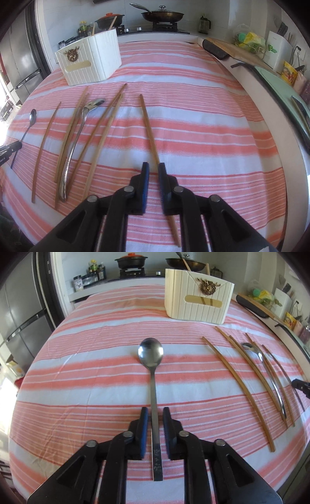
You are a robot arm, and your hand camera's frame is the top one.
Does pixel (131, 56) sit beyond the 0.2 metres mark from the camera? yes
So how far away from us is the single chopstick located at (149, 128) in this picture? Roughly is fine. 17 centimetres
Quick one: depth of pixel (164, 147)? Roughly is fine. 15 centimetres
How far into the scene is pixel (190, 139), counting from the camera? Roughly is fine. 15 centimetres
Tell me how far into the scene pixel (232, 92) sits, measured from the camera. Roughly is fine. 22 centimetres
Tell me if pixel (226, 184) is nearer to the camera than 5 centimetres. no
